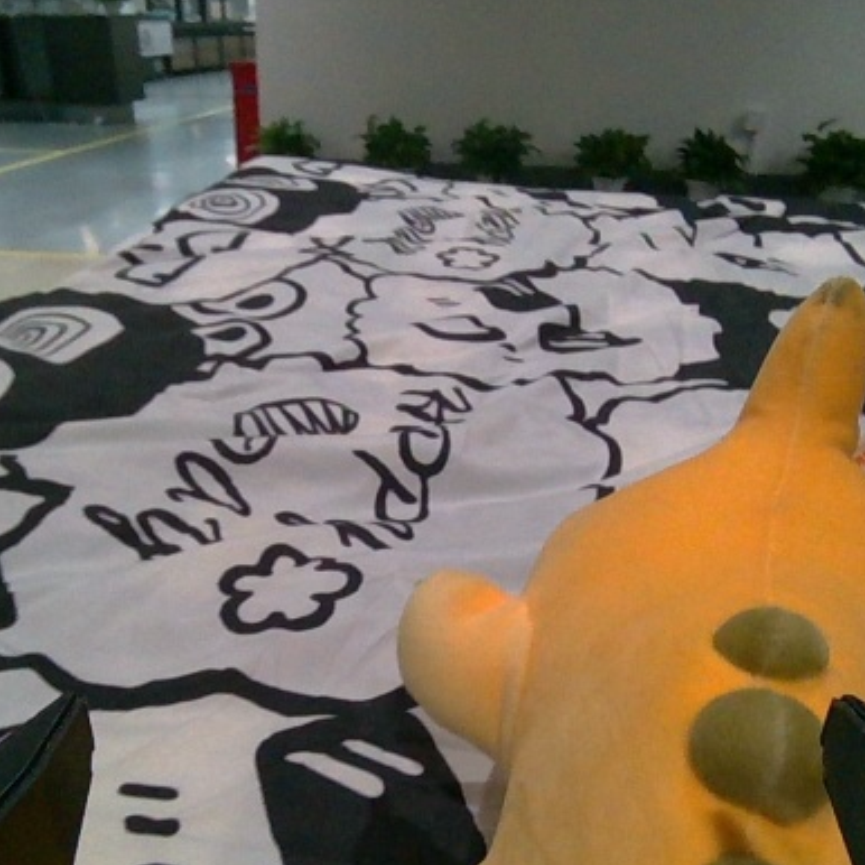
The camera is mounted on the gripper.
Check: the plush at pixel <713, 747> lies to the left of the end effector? No
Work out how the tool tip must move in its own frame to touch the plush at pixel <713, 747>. Right by 0.046 m, down by 0.032 m, forward by 0.031 m
